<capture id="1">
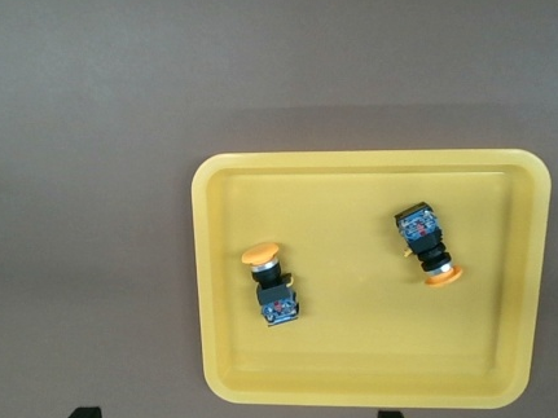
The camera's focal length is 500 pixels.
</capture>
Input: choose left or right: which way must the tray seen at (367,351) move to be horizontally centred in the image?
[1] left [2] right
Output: 1
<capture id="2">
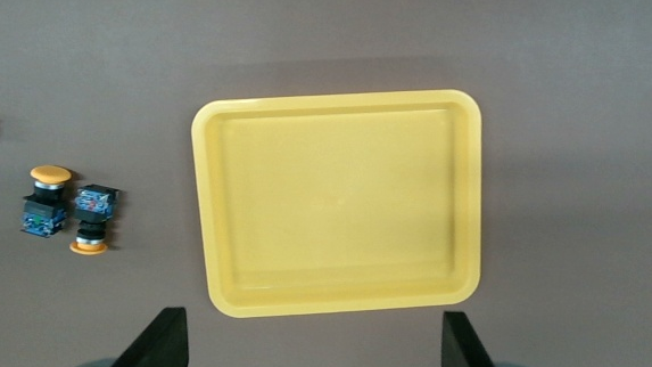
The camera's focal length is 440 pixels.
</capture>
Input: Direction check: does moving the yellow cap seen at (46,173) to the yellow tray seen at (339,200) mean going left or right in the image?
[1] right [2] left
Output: 1
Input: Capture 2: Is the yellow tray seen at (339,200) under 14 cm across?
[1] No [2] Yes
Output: 1
